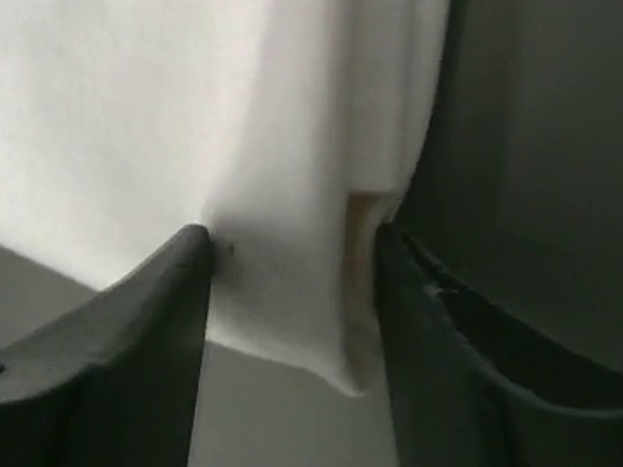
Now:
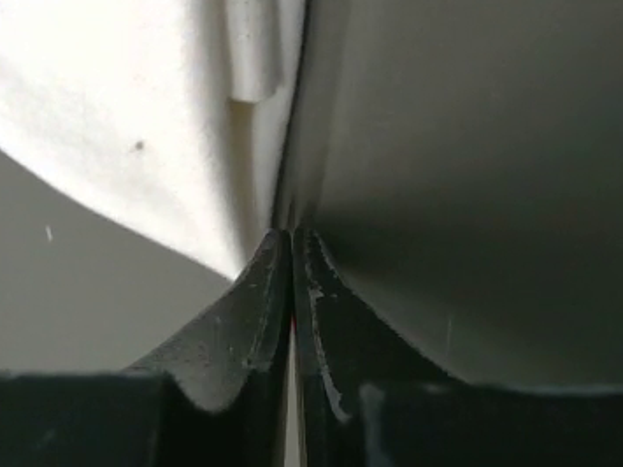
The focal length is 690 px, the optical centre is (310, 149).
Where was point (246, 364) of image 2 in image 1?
on the gripper
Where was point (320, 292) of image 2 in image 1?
on the gripper
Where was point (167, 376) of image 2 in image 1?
on the gripper
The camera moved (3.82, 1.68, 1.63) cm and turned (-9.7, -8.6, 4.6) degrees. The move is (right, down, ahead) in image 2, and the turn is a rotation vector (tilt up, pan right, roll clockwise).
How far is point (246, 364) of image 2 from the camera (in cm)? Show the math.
In image 1: it moves with the camera, so can't triangulate
Depth ≈ 7.9 cm
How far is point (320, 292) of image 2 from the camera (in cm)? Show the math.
In image 1: it moves with the camera, so can't triangulate
Depth ≈ 10.5 cm
